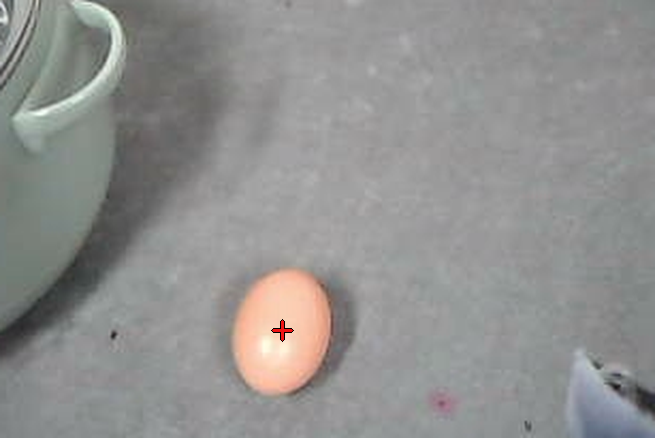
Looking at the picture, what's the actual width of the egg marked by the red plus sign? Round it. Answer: The breadth of the egg marked by the red plus sign is about 4 centimeters.
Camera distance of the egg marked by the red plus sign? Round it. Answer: The z-distance from the camera to the egg marked by the red plus sign is 41 centimeters.
